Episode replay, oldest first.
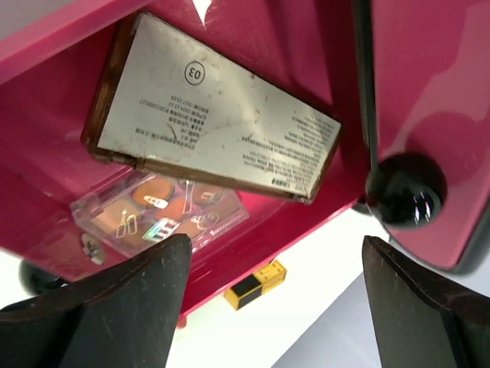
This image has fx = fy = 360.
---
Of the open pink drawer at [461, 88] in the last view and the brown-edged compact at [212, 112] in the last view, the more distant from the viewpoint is the brown-edged compact.
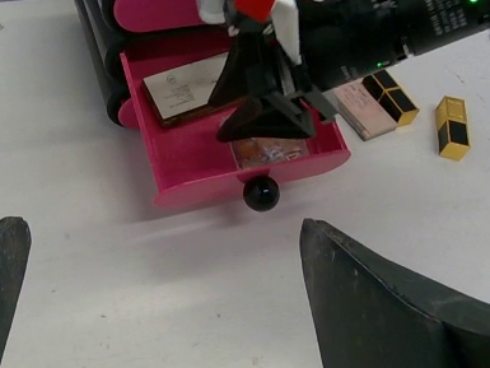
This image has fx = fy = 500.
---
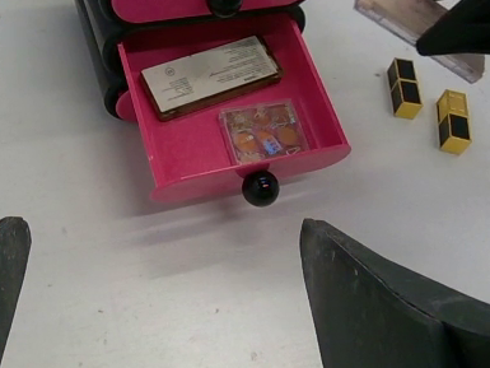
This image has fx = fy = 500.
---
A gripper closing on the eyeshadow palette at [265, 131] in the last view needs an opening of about seven centimetres.
